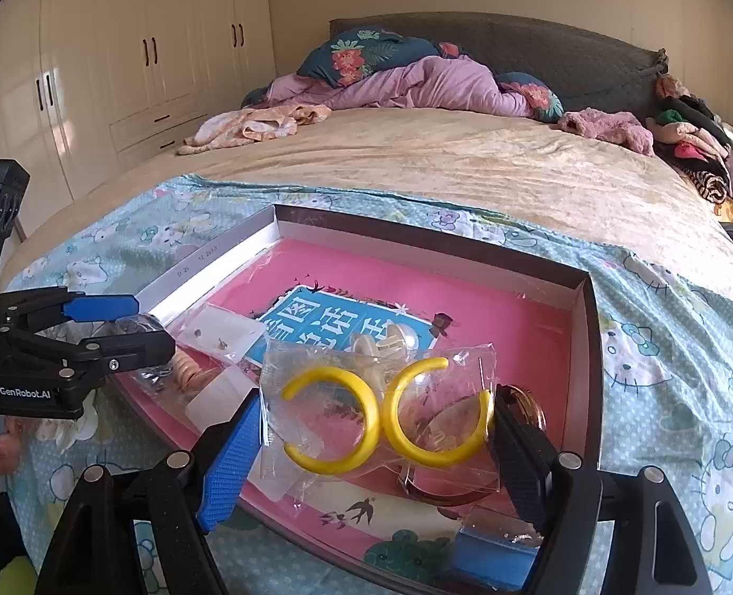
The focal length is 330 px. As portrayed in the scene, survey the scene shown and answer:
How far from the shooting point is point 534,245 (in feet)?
0.963

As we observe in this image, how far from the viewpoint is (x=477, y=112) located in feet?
3.748

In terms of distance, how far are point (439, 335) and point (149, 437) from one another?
0.202 m

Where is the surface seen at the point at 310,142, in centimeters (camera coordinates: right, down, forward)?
(-13.5, -37.2, 71.2)

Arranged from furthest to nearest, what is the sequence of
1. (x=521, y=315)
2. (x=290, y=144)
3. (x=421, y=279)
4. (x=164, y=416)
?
(x=290, y=144) → (x=421, y=279) → (x=521, y=315) → (x=164, y=416)

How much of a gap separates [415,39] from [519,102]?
0.593 metres

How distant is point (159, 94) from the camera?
1556 mm

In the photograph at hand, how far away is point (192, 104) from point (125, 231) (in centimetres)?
213.5

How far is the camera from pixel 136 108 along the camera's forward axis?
145.5 cm

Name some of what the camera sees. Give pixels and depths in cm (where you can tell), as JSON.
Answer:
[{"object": "small blue packet", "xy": [493, 552], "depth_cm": 7.3}, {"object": "brown bangle", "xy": [528, 407]}]

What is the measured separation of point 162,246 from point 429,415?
0.382 m

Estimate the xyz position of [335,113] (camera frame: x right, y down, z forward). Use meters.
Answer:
(-0.133, -0.759, 1.184)

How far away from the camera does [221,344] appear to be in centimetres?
19.7

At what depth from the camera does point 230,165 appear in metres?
0.641

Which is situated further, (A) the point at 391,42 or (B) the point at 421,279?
(A) the point at 391,42

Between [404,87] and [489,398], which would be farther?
[404,87]

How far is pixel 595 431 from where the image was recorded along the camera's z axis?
11.2 cm

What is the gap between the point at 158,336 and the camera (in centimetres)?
14.1
